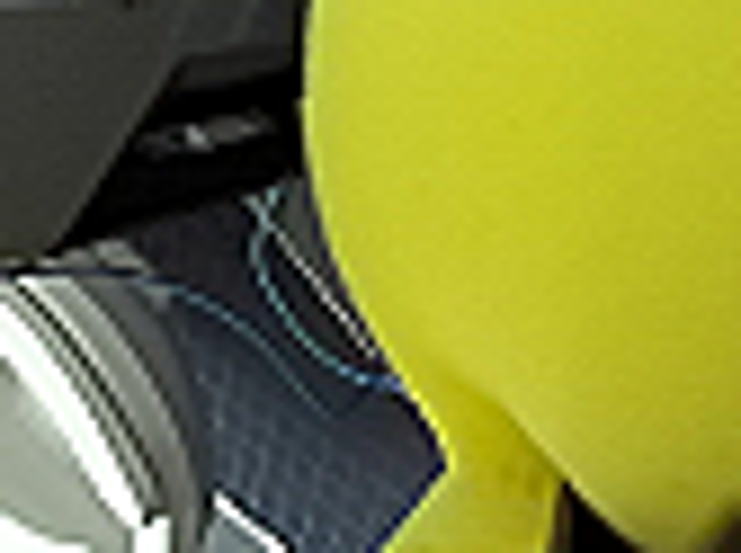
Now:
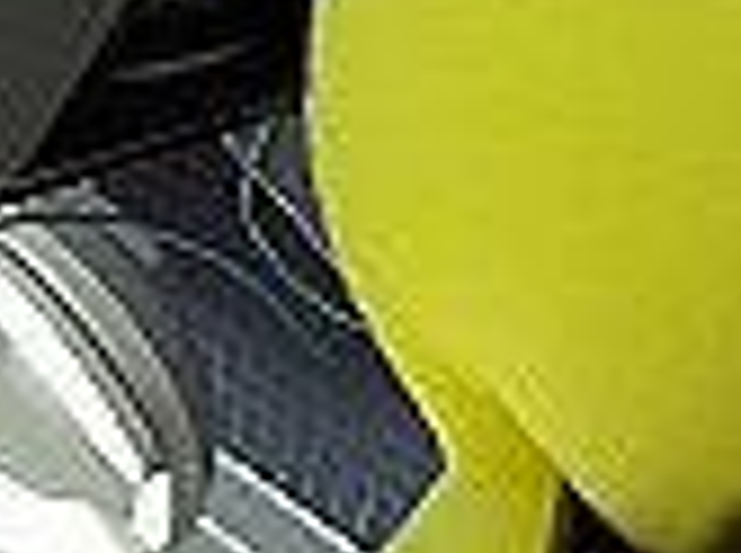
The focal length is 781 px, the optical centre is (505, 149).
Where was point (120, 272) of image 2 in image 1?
[132, 316]
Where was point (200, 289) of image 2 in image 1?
[205, 335]
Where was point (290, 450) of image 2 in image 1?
[285, 495]
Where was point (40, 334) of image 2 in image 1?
[49, 373]
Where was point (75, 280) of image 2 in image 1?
[87, 322]
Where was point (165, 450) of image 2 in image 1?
[164, 495]
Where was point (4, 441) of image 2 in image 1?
[6, 478]
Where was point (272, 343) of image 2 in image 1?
[275, 388]
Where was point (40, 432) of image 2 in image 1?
[41, 470]
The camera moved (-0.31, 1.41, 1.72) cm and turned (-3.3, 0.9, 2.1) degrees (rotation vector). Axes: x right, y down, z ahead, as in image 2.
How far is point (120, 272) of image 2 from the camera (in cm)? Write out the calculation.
Match in image 1: (132, 316)
Lens distortion: small
With the camera's turn undone = (132, 316) rotated by (3.3, -0.9, -2.1) degrees = (127, 284)
Parallax in y = 284 - 272 = 12 px
Pixels from centre = 284 - 149 = 135 px
Depth = (focal length * move down - pixels from centre * move ahead) / parallax = (781 * 1.41 - 135 * 1.72) / 12 = (1101.21 - 232.2) / 12 = 869.01 / 12 = 72.4 cm
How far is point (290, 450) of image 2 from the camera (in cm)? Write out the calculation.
Match in image 1: (285, 495)
Lens distortion: small
With the camera's turn undone = (285, 495) rotated by (3.3, -0.9, -2.1) degrees = (289, 452)
Parallax in y = 452 - 450 = 2 px, too small to triangulate
Estimated depth ~ 117.3 cm
